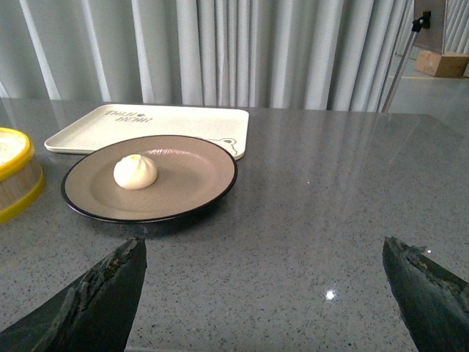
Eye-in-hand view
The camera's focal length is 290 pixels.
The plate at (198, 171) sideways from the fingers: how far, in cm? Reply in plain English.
The TCP must translate sideways to align with the plate at (198, 171), by 6.3cm left.

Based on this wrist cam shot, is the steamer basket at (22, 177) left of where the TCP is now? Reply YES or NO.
YES

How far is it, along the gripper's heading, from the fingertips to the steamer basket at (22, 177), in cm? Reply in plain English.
In the gripper's forward direction, the gap from the tips to the steamer basket at (22, 177) measures 25.2cm.

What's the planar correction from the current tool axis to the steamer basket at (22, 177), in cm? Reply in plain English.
In the end effector's frame, pointing the fingers straight at the steamer basket at (22, 177) calls for a shift of 28.7cm left and 11.8cm down.

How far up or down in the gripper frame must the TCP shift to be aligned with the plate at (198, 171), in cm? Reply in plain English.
In gripper coordinates, the vertical correction needed to align with the plate at (198, 171) is 13.5cm down.

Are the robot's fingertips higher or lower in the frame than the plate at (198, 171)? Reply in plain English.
In the frame, the robot's fingertips appear lower than the plate at (198, 171).

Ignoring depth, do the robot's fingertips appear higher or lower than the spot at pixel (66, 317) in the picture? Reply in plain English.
In the picture, the robot's fingertips appear higher than the spot at pixel (66, 317).

